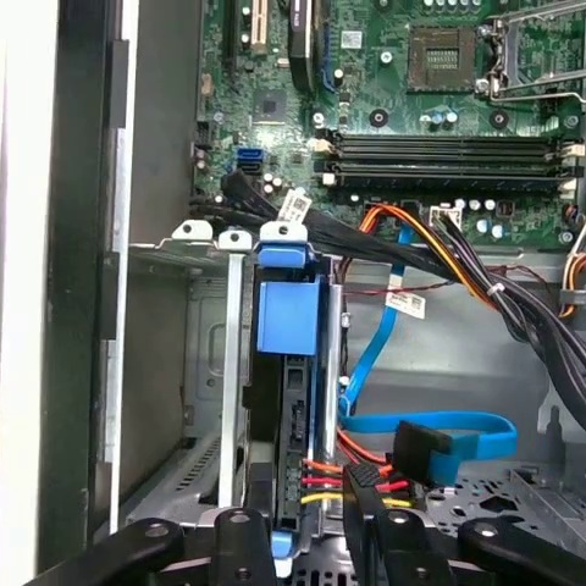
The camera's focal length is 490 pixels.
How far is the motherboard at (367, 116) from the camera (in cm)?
31.2
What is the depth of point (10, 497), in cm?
36.1
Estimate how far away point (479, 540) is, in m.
0.10
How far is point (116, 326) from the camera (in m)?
0.17
